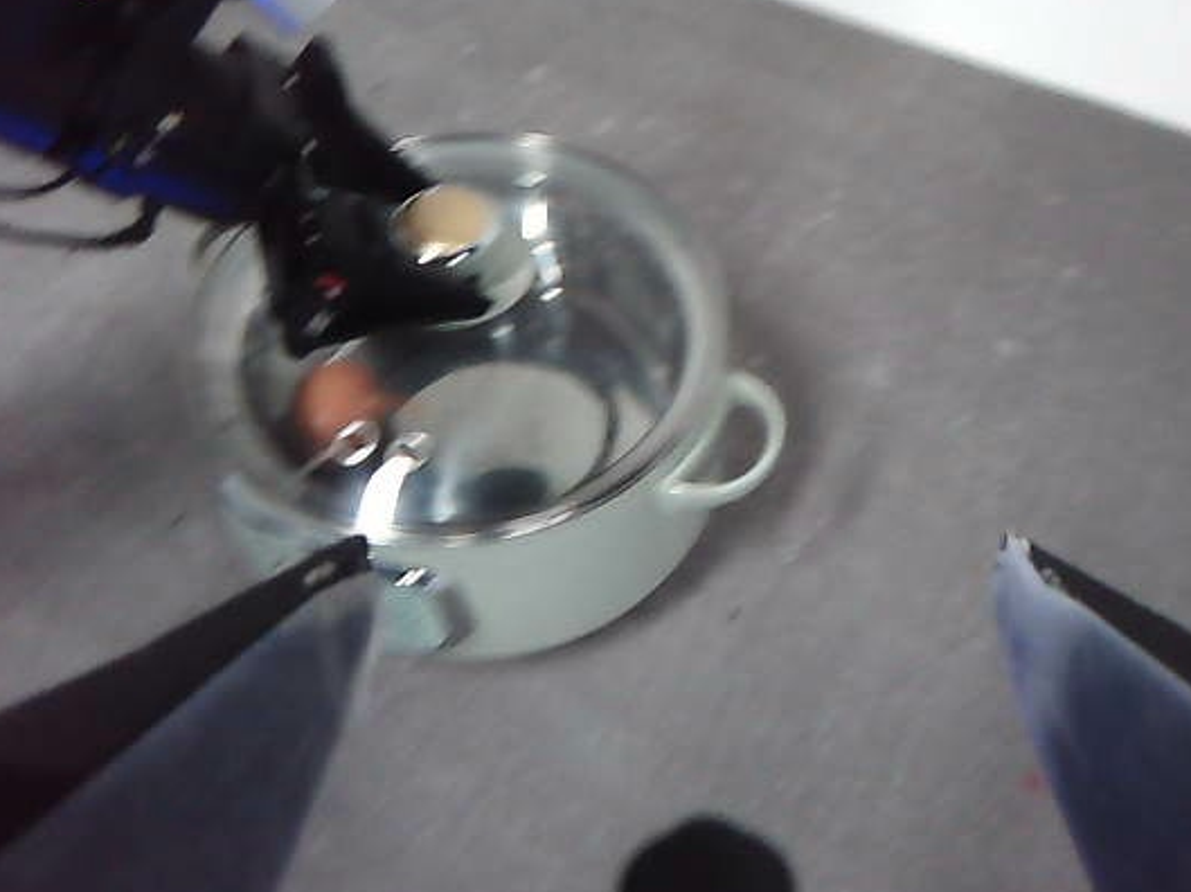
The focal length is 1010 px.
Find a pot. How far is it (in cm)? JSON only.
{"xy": [525, 467], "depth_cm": 53.2}
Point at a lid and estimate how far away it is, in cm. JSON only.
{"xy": [541, 406], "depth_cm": 55.8}
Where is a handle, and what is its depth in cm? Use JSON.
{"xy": [746, 390], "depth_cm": 46.3}
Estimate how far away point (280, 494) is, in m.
0.41
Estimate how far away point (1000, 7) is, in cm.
78.3
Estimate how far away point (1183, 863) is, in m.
0.09
